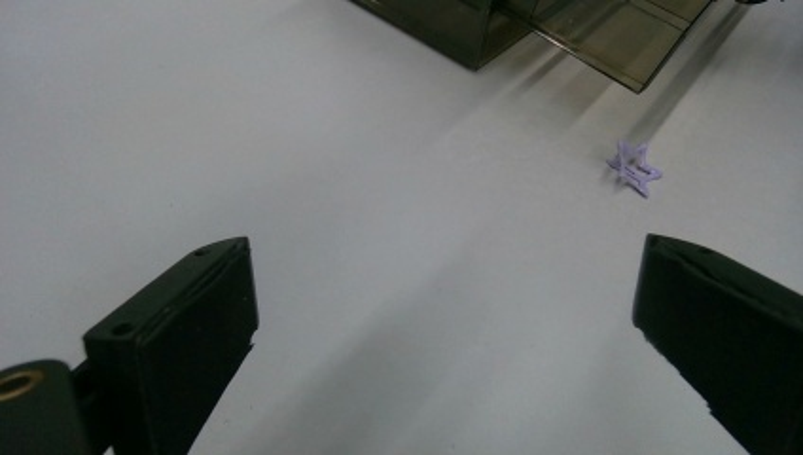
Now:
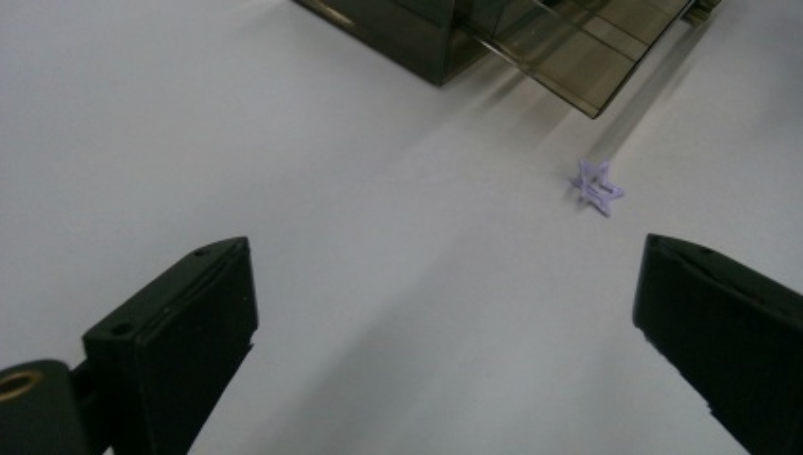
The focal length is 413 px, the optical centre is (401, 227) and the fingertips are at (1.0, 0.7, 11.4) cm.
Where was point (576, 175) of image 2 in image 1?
[614, 156]
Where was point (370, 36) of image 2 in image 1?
[406, 22]
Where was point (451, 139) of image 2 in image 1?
[486, 122]
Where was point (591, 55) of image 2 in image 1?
[632, 29]
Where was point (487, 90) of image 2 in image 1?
[523, 73]
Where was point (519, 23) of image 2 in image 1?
[560, 3]
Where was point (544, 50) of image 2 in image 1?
[586, 28]
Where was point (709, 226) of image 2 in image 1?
[750, 209]
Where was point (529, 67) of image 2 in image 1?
[571, 45]
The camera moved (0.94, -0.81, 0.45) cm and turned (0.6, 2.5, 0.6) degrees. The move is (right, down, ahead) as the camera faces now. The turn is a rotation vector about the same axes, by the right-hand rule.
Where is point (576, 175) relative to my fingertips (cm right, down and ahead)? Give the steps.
In image 1: (614, 156)
Lens distortion: small
Corrected for the turn = (614, 156) rotated by (-0.6, -2.5, -0.6) degrees = (591, 160)
Disparity in x = 591 - 576 = 15 px
Pixels from centre = 591 - 401 = 190 px
Depth = (focal length · move right - pixels from centre · move ahead) / disparity = (413 · 0.94 - 190 · 0.45) / 15 = (388.22 - 85.5) / 15 = 302.72 / 15 = 20.2 cm
Right of the camera = (x - centre x) · depth / focal length = (576 - 401) · 20.2 / 413 = 8.6 cm
Down from the camera = (y - centre y) · depth / focal length = (175 - 227) · 20.2 / 413 = -2.5 cm
From the fingertips = (right, down, depth) - fingertips = (8.6, -2.5, 20.2) - (1.0, 0.7, 11.4) = (7.6, -3.2, 8.8) cm
Would closing now pinch that exact spot? no
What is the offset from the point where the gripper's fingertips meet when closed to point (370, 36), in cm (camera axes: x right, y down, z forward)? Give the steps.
In image 1: (406, 22)
Lens distortion: small
Corrected for the turn = (406, 22) rotated by (-0.6, -2.5, -0.6) degrees = (386, 27)
Disparity in x = 386 - 370 = 16 px
Pixels from centre = 386 - 401 = -15 px
Depth = (focal length · move right - pixels from centre · move ahead) / disparity = (413 · 0.94 - (-15) · 0.45) / 16 = (388.22 - (-6.75)) / 16 = 394.97 / 16 = 24.7 cm
Right of the camera = (x - centre x) · depth / focal length = (370 - 401) · 24.7 / 413 = -1.9 cm
Down from the camera = (y - centre y) · depth / focal length = (36 - 227) · 24.7 / 413 = -11.4 cm
From the fingertips = (right, down, depth) - fingertips = (-1.9, -11.4, 24.7) - (1.0, 0.7, 11.4) = (-2.9, -12.1, 13.3) cm
Would closing now pinch that exact spot? no
